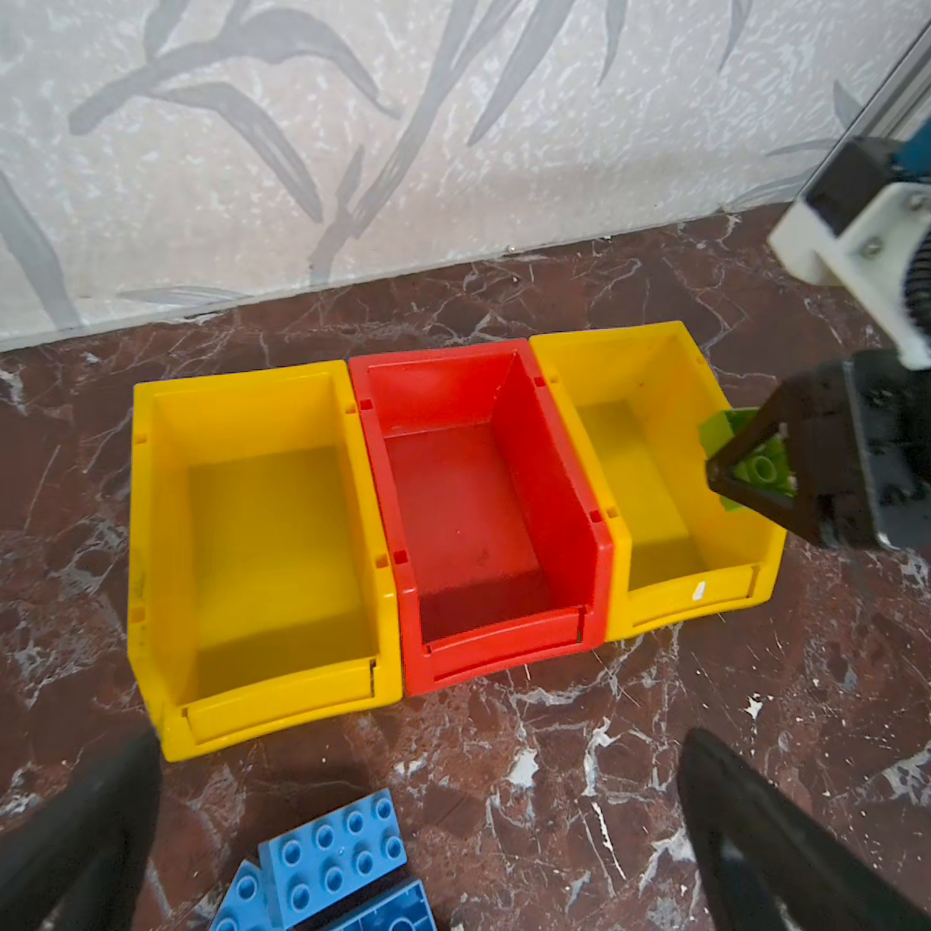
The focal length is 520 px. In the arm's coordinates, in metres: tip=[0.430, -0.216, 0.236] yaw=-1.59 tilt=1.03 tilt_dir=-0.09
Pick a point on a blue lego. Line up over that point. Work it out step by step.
Blue lego: pixel (346, 848)
Spot straight below the gripper: (368, 797)
Error right in the image ≈ -0.011 m
Error up in the image ≈ -0.019 m
Image right, in the arm's axes = (cos(yaw), sin(yaw)) = (cos(-1.59), sin(-1.59)) = (-0.019, -1.000)
Image up, in the arm's axes = (-sin(yaw), cos(yaw)) = (1.000, -0.019)
Move = error right × image right + error up × image up = -0.011 × (-0.019, -1.000) + (-0.019) × (1.000, -0.019) = (-0.019, 0.011) m
Target = tip + move = (0.430, -0.216) + (-0.019, 0.011) = (0.411, -0.205) m
Length of the move = √((-0.019)² + 0.011²) = 0.022 m
Already lined up (within 0.02 m)? 0.022 ≥ 0.02, so no
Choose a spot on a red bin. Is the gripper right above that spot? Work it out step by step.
Red bin: pixel (496, 531)
Spot straight below the gripper: (368, 797)
Error right in the image ≈ 0.082 m
Error up in the image ≈ 0.147 m
Image right, in the arm's axes = (cos(yaw), sin(yaw)) = (cos(-1.59), sin(-1.59)) = (-0.019, -1.000)
Image up, in the arm's axes = (-sin(yaw), cos(yaw)) = (1.000, -0.019)
Move = error right × image right + error up × image up = 0.082 × (-0.019, -1.000) + 0.147 × (1.000, -0.019) = (0.145, -0.085) m
Target = tip + move = (0.430, -0.216) + (0.145, -0.085) = (0.575, -0.301) m
Length of the move = √(0.145² + (-0.085)²) = 0.168 m
Lined up (within 0.02 m)? 0.168 ≥ 0.02, so no
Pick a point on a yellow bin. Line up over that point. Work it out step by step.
Yellow bin: pixel (263, 628)
Spot straight below the gripper: (368, 797)
Error right in the image ≈ -0.066 m
Error up in the image ≈ 0.082 m
Image right, in the arm's axes = (cos(yaw), sin(yaw)) = (cos(-1.59), sin(-1.59)) = (-0.019, -1.000)
Image up, in the arm's axes = (-sin(yaw), cos(yaw)) = (1.000, -0.019)
Move = error right × image right + error up × image up = -0.066 × (-0.019, -1.000) + 0.082 × (1.000, -0.019) = (0.083, 0.064) m
Target = tip + move = (0.430, -0.216) + (0.083, 0.064) = (0.513, -0.152) m
Length of the move = √(0.083² + 0.064²) = 0.105 m
Already lined up (within 0.02 m)? 0.105 ≥ 0.02, so no
